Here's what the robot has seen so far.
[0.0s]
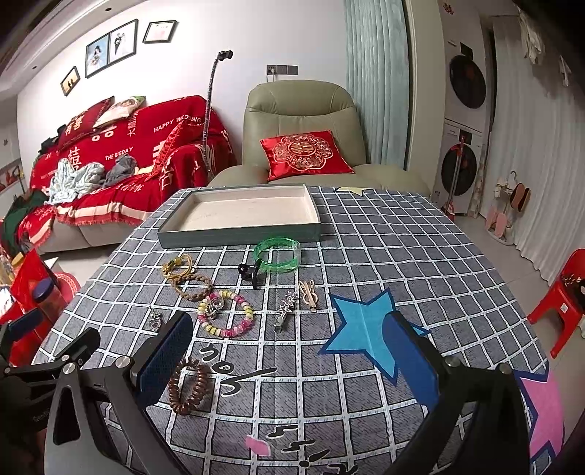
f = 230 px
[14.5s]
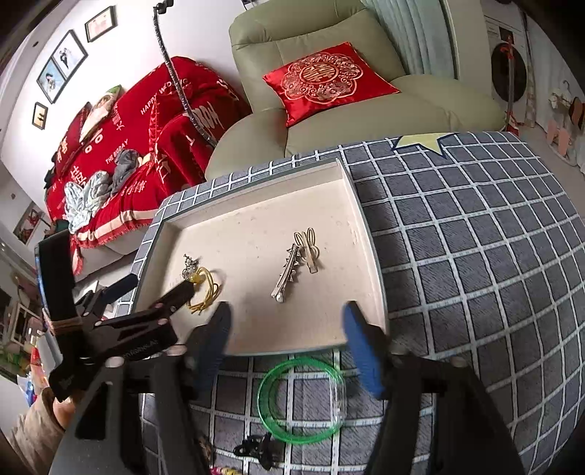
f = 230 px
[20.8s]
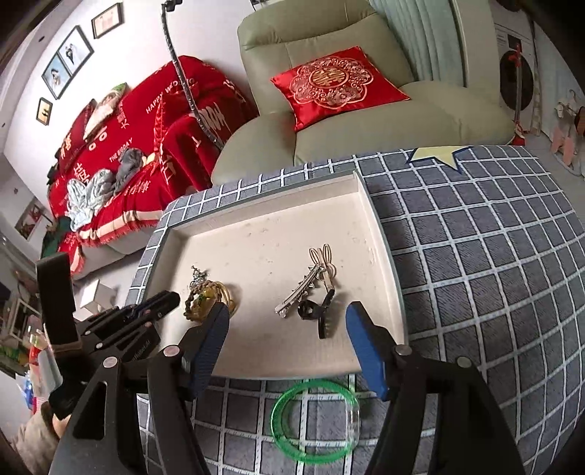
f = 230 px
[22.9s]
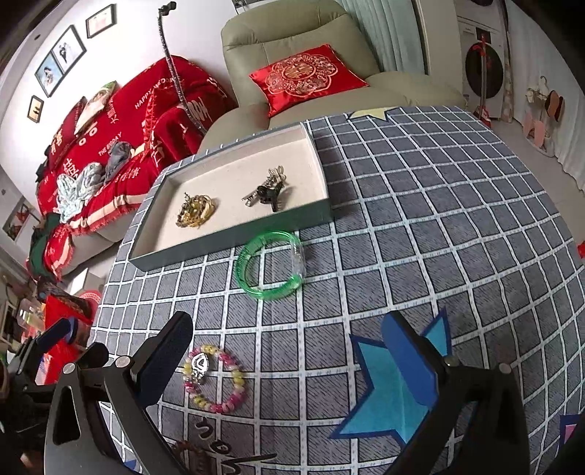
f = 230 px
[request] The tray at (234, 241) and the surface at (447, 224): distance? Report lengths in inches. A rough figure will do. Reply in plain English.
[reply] distance from the tray at (234, 241) to the surface at (447, 224) is roughly 9 in
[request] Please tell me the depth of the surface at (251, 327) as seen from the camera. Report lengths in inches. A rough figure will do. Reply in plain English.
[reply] In camera coordinates, the surface at (251, 327) has a depth of 8 in.
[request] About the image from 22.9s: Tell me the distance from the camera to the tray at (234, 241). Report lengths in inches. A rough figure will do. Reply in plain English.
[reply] The distance from the camera to the tray at (234, 241) comes out to 10 in.
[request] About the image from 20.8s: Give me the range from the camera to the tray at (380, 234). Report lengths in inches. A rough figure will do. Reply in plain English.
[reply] By my estimate, the tray at (380, 234) is 7 in from the camera.
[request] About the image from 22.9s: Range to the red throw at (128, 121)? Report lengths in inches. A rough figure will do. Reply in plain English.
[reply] In camera coordinates, the red throw at (128, 121) has a depth of 44 in.
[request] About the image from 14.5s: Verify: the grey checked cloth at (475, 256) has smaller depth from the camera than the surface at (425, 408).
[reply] Nope
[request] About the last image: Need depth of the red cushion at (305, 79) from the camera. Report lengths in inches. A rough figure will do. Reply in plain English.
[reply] The red cushion at (305, 79) lies at roughly 27 in from the camera.
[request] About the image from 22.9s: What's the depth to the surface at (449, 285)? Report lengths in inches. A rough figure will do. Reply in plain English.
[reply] The distance between the lens and the surface at (449, 285) is 6 in.
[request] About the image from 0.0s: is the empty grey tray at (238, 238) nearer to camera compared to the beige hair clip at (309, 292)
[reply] Nope
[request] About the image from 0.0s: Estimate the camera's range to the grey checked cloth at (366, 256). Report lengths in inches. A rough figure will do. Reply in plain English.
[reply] The camera is separated from the grey checked cloth at (366, 256) by 14 in.
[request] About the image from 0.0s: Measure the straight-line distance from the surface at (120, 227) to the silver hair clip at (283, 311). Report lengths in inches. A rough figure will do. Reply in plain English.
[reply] The straight-line distance between the surface at (120, 227) and the silver hair clip at (283, 311) is 50 in.
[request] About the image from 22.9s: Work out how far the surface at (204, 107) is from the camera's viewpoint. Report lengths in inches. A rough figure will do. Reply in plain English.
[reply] Looking through the camera, the surface at (204, 107) is about 39 in away.
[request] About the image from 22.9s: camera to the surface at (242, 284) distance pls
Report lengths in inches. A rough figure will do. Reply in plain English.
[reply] Measured from the camera, the surface at (242, 284) is 8 in away.
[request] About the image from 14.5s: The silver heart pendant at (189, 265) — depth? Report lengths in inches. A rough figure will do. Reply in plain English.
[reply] In camera coordinates, the silver heart pendant at (189, 265) has a depth of 11 in.
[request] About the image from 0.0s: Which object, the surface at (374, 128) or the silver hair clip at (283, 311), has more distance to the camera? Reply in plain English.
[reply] Of the pair the surface at (374, 128) and the silver hair clip at (283, 311), the one farther out is the surface at (374, 128).
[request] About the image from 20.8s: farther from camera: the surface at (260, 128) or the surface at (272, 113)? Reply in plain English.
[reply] Between the surface at (260, 128) and the surface at (272, 113), the greater distance from the camera belongs to the surface at (272, 113).
